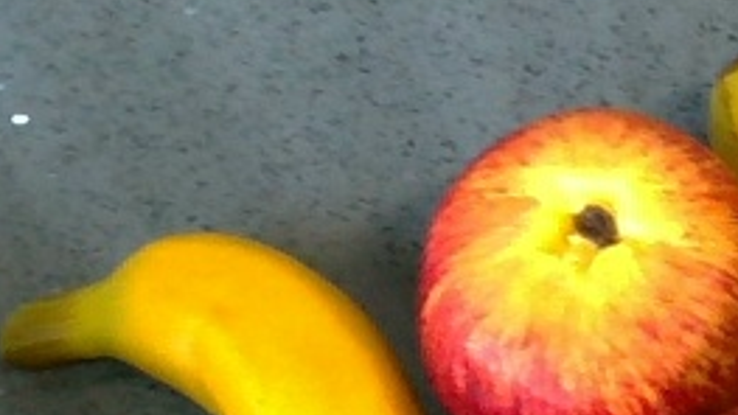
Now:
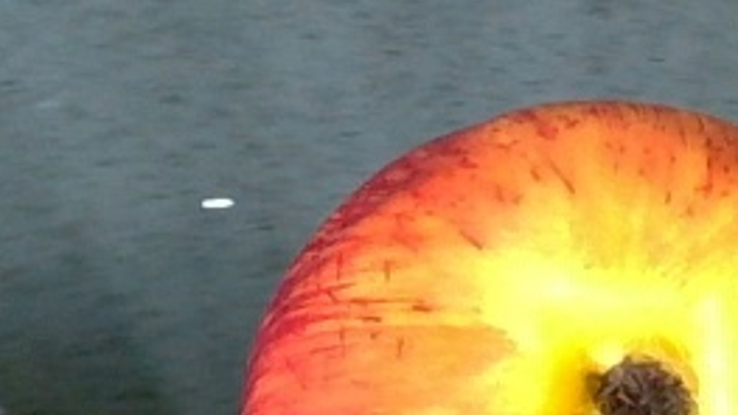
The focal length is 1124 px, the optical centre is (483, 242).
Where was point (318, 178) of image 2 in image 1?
[102, 81]
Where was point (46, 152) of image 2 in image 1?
out of view
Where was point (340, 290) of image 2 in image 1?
moved
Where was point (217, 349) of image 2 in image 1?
[22, 233]
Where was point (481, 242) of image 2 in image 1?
moved
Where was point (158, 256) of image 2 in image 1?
out of view
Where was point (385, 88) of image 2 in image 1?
out of view
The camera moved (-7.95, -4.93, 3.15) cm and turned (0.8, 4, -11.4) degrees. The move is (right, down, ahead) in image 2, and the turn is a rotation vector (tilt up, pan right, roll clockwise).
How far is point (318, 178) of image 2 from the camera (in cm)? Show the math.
Match in image 1: (102, 81)
Lens distortion: small
With the camera's turn undone = (102, 81) rotated by (-0.8, -4, 11.4) degrees = (53, 11)
Disparity in x = 53 - 318 = -265 px
Pixels from centre = 53 - 483 = -430 px
Depth = (focal length · move right - pixels from centre · move ahead) / disparity = (1124 · (-7.95) - (-430) · 3.15) / (-265) = (-8935.8 - (-1354.5)) / (-265) = -7581.3 / (-265) = 28.6 cm
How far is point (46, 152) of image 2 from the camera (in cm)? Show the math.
Match in image 1: out of view, so can't triangulate
Depth ≈ 29.0 cm
